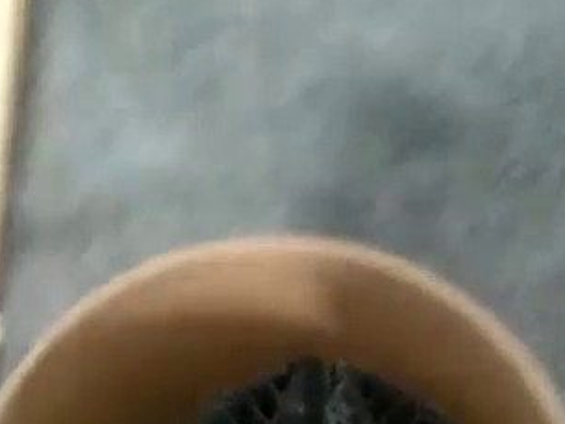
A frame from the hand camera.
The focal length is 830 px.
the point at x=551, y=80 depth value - 0.149 metres
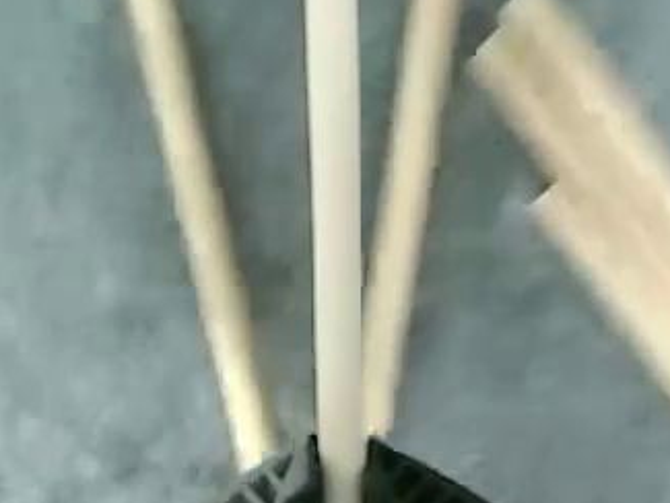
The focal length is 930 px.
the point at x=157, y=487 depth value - 0.151 metres
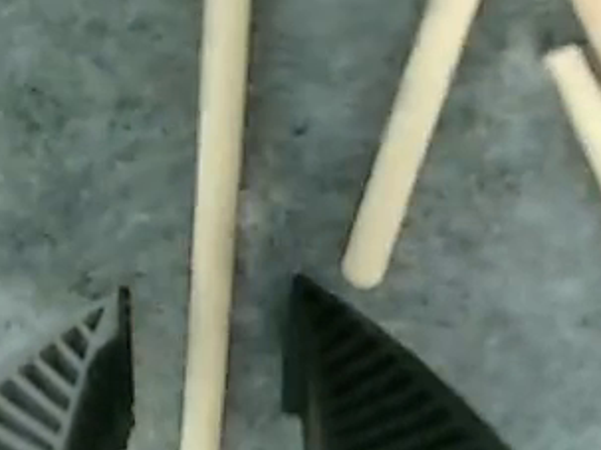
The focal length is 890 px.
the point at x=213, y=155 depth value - 0.117 metres
